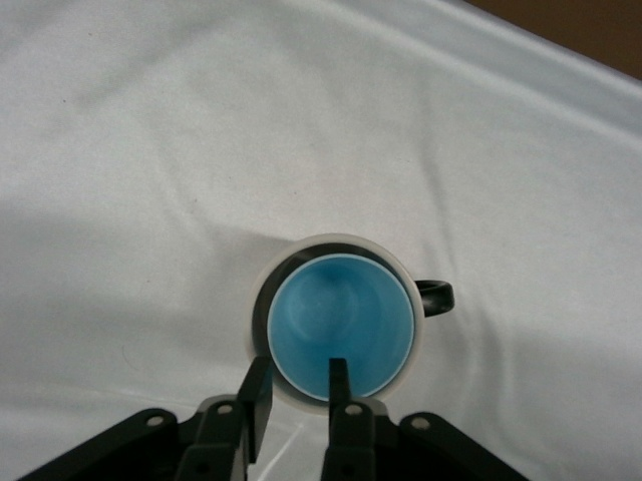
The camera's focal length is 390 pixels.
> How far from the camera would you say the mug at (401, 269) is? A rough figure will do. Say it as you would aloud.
Eight inches
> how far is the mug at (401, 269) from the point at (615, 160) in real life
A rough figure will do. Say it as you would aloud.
Ten inches
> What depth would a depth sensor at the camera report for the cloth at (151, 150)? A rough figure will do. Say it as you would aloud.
Ten inches
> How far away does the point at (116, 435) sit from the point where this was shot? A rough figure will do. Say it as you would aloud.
Four inches
